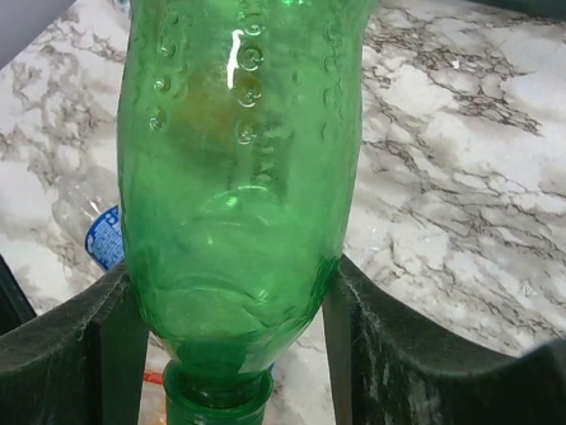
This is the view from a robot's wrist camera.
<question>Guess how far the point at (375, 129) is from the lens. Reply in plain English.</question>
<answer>The point at (375, 129) is at a depth of 409 millimetres.</answer>
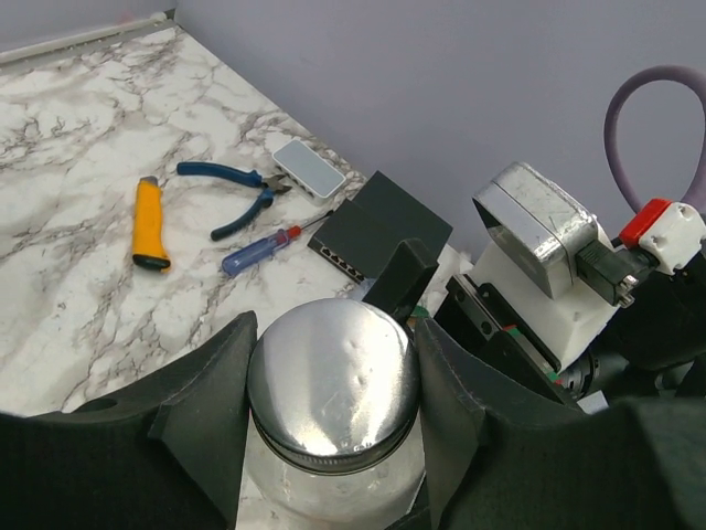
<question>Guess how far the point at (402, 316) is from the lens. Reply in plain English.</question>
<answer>The point at (402, 316) is at a depth of 209 millimetres.</answer>
